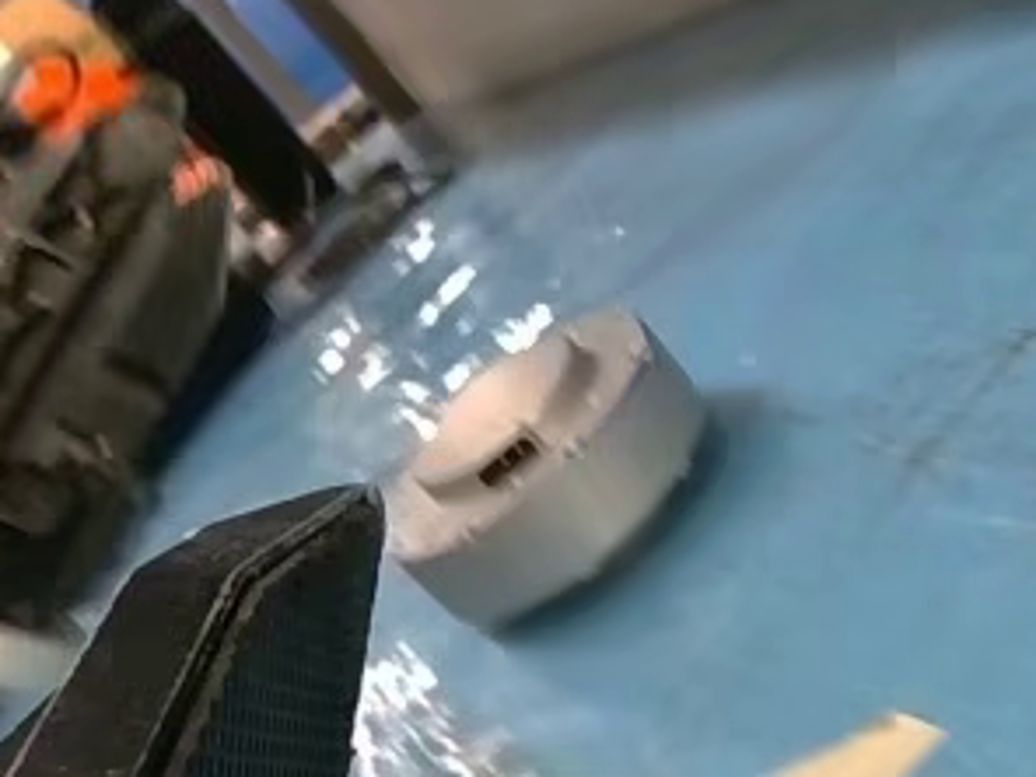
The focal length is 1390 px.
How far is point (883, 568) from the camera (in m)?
0.302
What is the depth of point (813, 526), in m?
0.334
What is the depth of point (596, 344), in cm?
40.6
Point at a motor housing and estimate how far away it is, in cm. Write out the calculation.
Pixel: (551, 460)
Edges: (425, 588), (662, 350)
Span in pixels = √((662 − 425)² + (588 − 350)²) = 336 px
Actual span ≈ 9.2 cm
Distance = focal length × actual span / span in pixels = 1390 × 9.2 / 336 = 38.1 cm
